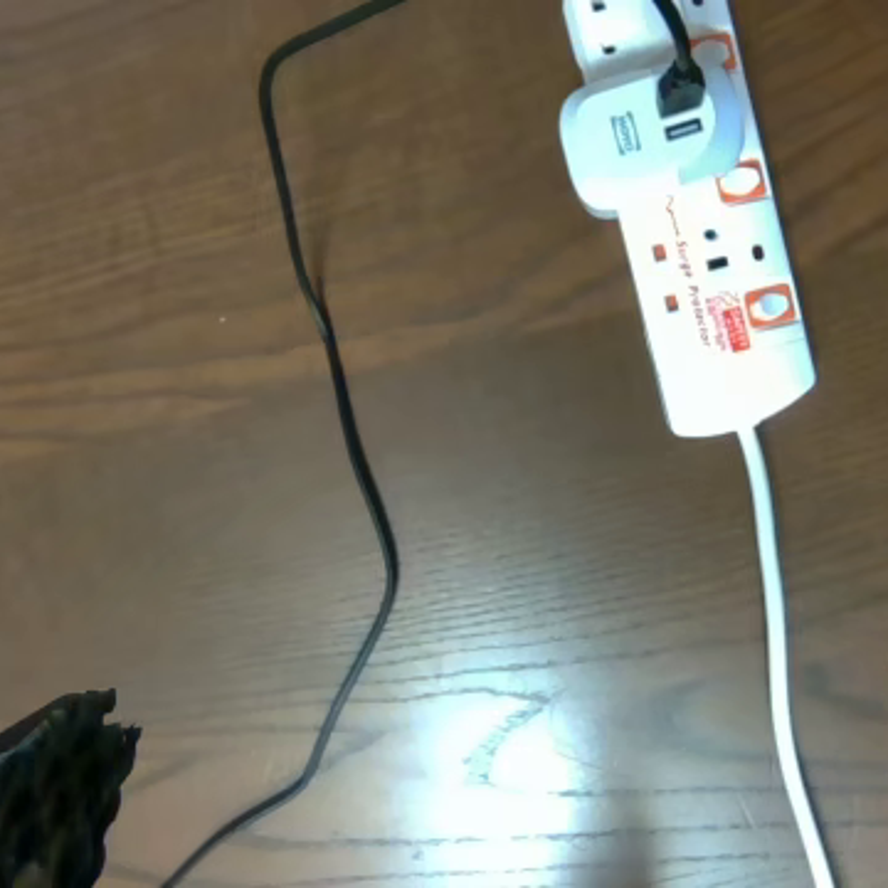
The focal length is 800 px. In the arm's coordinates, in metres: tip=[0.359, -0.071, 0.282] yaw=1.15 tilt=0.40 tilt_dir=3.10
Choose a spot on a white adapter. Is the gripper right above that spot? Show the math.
White adapter: pixel (667, 171)
Where the gripper would land: (579, 479)
Error right in the image ~ 0.036 m
Error up in the image ~ 0.126 m
Image right, in the arm's axes = (cos(yaw), sin(yaw)) = (cos(1.15), sin(1.15)) = (0.408, 0.913)
Image up, in the arm's axes = (-sin(yaw), cos(yaw)) = (-0.913, 0.408)
Move = error right * image right + error up * image up = 0.036 * (0.408, 0.913) + 0.126 * (-0.913, 0.408) = (-0.100, 0.084) m
Goal = tip + move = (0.359, -0.071) + (-0.100, 0.084) = (0.259, 0.013) m
Length of the move = sqrt((-0.100)**2 + 0.084**2) = 0.131 m
Lined up (within 0.02 m)? 0.131 >= 0.02, so no
